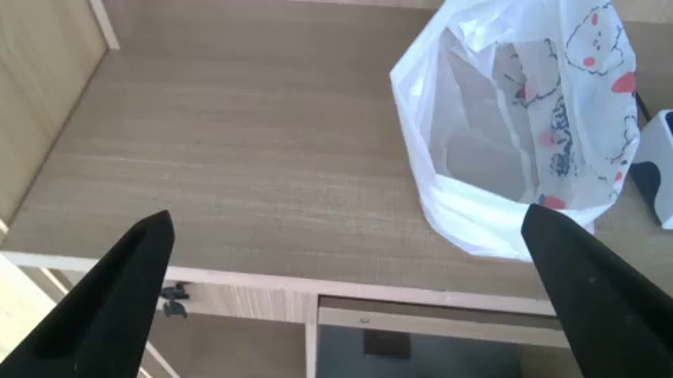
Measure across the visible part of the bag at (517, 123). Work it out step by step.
Physical span ≈ 20.5 cm
Opposite edges: (401, 123), (636, 123)
Apparent span = 636 − 401 = 235 px
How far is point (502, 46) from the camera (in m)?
0.57
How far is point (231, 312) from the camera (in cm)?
53.0
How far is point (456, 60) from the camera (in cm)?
56.7
